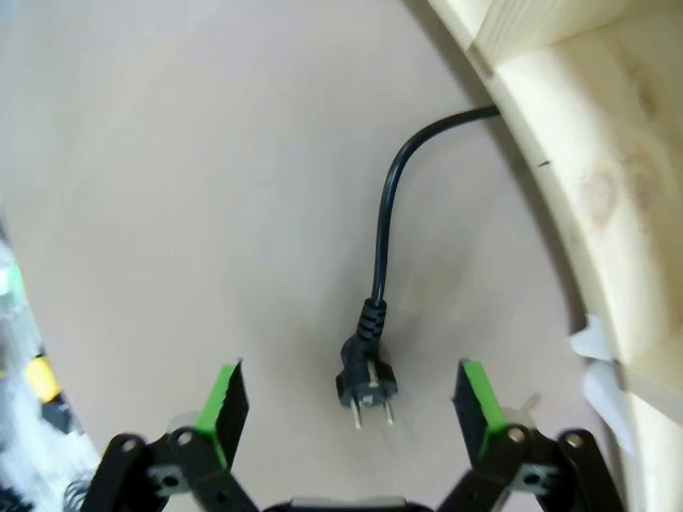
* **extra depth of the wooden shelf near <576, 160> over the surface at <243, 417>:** 2.7 cm.
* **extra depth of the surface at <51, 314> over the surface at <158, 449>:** 17.7 cm.
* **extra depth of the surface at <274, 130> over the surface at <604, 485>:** 17.5 cm.
